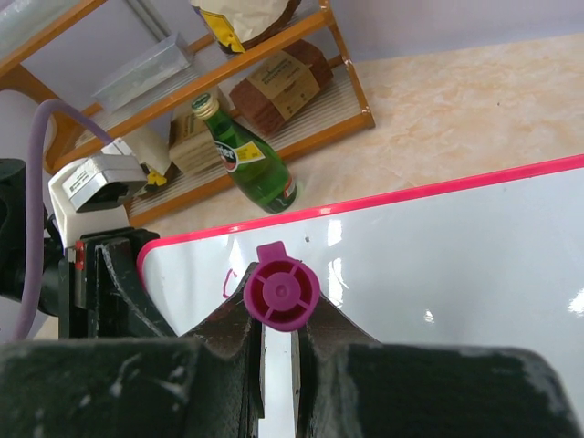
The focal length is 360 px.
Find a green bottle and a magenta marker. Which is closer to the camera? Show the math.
Green bottle: pixel (252, 163), depth ~ 43.4 cm
Magenta marker: pixel (283, 287), depth ~ 7.8 cm
Comparison: 7.8 < 43.4
Answer: magenta marker
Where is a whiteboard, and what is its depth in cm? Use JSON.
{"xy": [471, 260], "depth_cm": 17.1}
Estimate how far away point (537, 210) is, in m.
0.16
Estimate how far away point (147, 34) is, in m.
0.75
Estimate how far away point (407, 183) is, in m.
0.44
